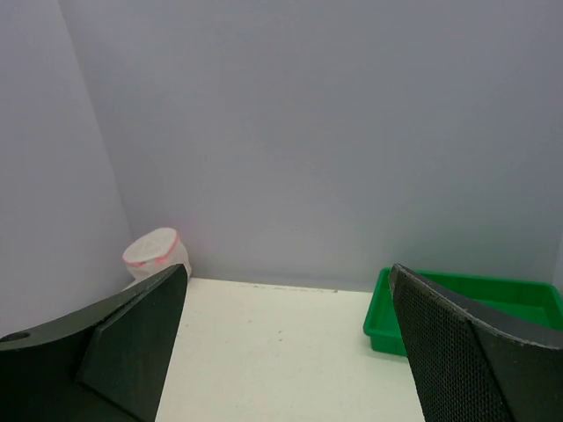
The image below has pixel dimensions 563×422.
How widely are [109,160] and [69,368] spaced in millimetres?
1144

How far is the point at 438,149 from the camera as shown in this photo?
0.75m

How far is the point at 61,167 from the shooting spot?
92.9cm

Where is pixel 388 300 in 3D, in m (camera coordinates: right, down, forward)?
(0.247, 0.207, 0.856)

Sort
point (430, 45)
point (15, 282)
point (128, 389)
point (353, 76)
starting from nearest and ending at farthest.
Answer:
point (128, 389) → point (430, 45) → point (353, 76) → point (15, 282)

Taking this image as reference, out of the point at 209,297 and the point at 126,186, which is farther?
the point at 126,186

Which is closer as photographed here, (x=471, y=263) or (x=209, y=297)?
(x=471, y=263)

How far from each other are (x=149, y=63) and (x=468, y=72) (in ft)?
2.47

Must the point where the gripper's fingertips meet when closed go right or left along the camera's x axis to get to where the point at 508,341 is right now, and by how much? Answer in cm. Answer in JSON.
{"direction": "right", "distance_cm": 4.4}

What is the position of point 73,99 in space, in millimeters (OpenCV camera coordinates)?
(-604, -328, 961)

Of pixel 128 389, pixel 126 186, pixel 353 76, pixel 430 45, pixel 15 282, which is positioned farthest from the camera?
pixel 126 186

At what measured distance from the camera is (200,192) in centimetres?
99.9

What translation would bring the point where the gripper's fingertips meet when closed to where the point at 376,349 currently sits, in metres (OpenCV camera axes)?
(0.185, 0.258, 0.565)

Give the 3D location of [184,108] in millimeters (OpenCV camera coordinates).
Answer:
(-274, -284, 907)

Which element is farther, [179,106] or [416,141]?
[179,106]

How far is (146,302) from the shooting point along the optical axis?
105 millimetres

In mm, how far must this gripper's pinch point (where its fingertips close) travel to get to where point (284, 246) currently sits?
828

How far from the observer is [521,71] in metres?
0.64

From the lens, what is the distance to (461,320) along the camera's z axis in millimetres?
85

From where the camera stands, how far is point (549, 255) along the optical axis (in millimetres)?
757

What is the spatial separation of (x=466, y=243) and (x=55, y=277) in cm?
105.3

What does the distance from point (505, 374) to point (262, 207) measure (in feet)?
2.92

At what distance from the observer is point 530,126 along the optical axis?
2.216 feet

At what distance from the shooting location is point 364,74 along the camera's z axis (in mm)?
733

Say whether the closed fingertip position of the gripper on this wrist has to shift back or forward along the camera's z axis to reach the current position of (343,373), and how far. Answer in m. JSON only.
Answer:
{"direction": "forward", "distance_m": 0.528}

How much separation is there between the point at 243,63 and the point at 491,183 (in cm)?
61.8

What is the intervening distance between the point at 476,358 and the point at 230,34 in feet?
2.82
